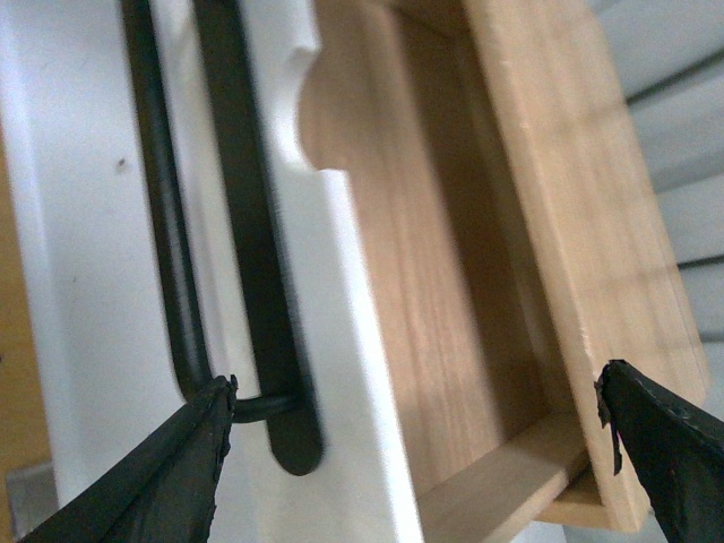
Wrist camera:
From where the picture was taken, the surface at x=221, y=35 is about 15.5 cm away.
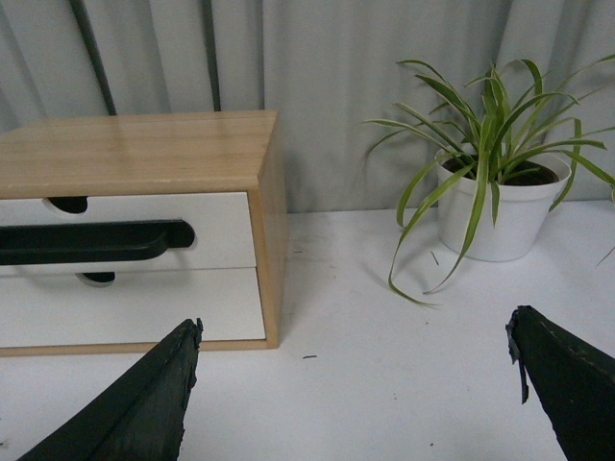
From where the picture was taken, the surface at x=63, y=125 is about 53.0 cm away.
